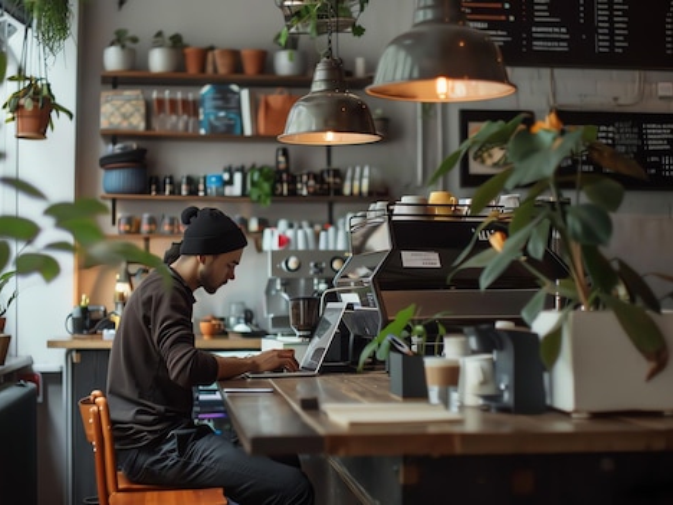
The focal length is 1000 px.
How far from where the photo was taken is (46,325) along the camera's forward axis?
5996mm

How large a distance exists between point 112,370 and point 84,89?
3.29 metres

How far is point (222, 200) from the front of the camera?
6149 millimetres

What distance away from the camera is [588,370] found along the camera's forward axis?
6.28 feet

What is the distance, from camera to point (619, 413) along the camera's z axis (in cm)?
195

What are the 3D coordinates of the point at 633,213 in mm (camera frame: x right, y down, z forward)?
(1836, -240, 6168)

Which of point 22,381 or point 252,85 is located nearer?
point 22,381

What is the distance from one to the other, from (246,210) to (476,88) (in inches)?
145

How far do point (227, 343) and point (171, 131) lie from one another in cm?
152

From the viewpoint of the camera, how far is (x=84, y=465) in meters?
5.21

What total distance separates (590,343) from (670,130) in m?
4.64

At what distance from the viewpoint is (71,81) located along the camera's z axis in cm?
606

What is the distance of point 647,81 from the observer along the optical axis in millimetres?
6184

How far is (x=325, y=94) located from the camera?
11.5 ft

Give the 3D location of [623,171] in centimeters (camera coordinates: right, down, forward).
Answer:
(59, -17, 205)

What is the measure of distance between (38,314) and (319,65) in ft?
10.2

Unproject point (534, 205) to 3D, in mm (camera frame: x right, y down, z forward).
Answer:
(416, -100, 2099)

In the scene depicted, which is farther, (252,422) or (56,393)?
(56,393)

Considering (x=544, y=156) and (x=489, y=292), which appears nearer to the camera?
(x=544, y=156)

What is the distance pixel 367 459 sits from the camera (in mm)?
2246

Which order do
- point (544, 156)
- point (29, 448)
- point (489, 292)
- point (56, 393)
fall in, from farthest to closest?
point (56, 393), point (29, 448), point (489, 292), point (544, 156)

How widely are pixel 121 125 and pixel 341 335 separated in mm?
3245

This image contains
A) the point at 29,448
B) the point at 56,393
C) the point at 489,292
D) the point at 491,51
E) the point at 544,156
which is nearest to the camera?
the point at 544,156
